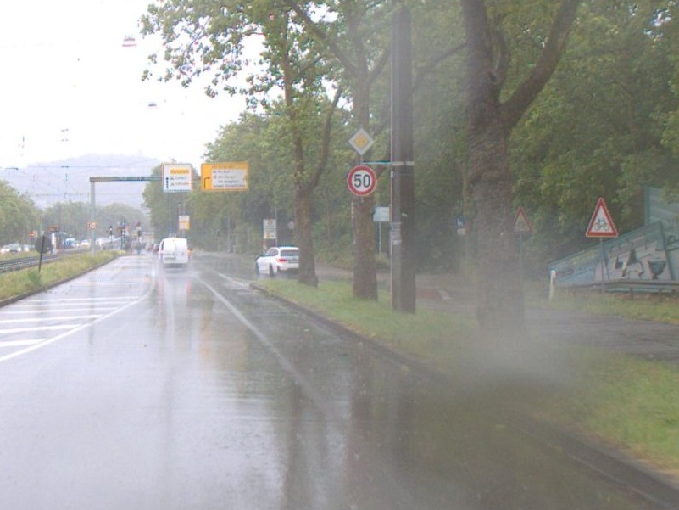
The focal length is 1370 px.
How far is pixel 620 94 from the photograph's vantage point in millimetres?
62151

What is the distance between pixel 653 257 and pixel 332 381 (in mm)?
23966

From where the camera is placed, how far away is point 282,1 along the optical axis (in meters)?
31.4

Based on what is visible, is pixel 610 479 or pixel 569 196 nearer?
pixel 610 479

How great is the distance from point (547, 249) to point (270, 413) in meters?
31.6

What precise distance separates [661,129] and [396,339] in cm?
2954

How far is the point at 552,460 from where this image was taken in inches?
468

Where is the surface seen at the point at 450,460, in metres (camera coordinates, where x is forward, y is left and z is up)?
(27.98, -2.21, -3.94)

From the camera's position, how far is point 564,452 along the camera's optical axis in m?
10.8

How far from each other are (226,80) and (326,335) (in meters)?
15.1

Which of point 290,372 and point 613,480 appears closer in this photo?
point 613,480

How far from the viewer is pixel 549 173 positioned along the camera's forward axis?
2041 inches

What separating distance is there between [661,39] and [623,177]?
15.5 feet

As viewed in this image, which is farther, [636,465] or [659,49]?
[659,49]

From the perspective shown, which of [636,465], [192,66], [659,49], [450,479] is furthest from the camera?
[659,49]

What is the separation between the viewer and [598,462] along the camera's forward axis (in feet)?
33.5

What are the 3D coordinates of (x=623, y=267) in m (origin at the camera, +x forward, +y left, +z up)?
(48.73, -9.82, -0.41)

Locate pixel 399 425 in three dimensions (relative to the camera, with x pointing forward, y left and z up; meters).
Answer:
(28.12, -1.20, -3.31)

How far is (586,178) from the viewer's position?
5098cm

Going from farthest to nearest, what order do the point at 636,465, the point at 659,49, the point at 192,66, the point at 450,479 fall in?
the point at 659,49 → the point at 192,66 → the point at 450,479 → the point at 636,465

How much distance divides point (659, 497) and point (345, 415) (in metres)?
19.6

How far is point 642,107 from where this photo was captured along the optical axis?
172ft

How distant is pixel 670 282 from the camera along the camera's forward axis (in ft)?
154
